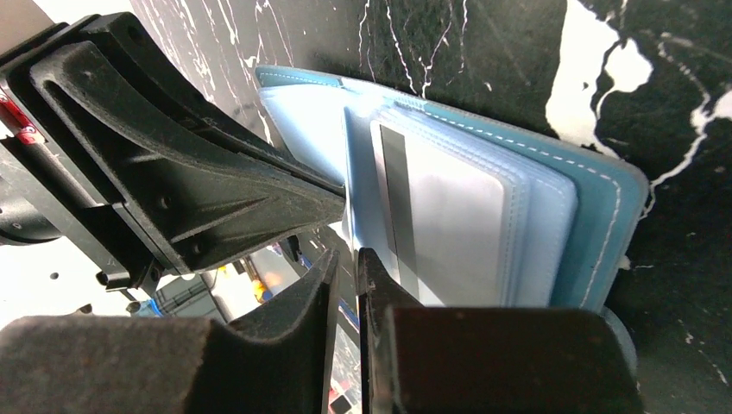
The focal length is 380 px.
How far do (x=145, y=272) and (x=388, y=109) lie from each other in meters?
0.126

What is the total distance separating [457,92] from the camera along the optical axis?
10.1 centimetres

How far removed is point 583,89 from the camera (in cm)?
7.4

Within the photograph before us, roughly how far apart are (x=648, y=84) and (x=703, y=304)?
0.046 m

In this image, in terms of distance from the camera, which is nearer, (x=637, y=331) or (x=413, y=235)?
(x=637, y=331)

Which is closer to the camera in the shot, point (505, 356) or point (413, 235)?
point (505, 356)

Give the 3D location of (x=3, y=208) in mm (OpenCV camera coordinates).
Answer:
(-139, -1, 142)

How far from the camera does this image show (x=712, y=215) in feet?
0.217

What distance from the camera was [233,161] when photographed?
15.0 cm

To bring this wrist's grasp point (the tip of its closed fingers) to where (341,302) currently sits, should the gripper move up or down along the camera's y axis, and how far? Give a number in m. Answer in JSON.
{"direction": "down", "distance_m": 0.064}

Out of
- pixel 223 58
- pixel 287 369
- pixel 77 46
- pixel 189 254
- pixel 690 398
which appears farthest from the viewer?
pixel 223 58

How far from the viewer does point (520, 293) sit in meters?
0.104

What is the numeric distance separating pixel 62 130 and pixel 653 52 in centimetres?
15.7

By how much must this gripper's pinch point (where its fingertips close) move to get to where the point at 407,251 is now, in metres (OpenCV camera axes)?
(0.024, -0.002, -0.002)

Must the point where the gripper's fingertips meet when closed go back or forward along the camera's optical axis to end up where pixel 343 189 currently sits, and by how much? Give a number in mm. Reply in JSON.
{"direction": "forward", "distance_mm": 27}

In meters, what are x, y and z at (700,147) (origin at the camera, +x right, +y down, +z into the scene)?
(0.057, -0.011, 0.063)

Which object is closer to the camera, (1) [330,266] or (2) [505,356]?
(2) [505,356]

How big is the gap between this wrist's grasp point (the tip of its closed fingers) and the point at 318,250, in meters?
0.171

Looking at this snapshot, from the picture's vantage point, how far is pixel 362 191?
0.500 ft

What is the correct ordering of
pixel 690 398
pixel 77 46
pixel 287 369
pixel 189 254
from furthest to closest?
pixel 189 254 → pixel 77 46 → pixel 690 398 → pixel 287 369

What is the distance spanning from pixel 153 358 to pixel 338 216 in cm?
14.6

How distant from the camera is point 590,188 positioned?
78 mm

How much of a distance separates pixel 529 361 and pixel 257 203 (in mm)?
146

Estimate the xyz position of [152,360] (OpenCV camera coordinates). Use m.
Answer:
(-0.018, 0.012, 0.031)

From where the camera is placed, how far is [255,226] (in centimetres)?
17.6

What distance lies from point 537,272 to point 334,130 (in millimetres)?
92

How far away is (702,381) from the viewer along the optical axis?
0.083 meters
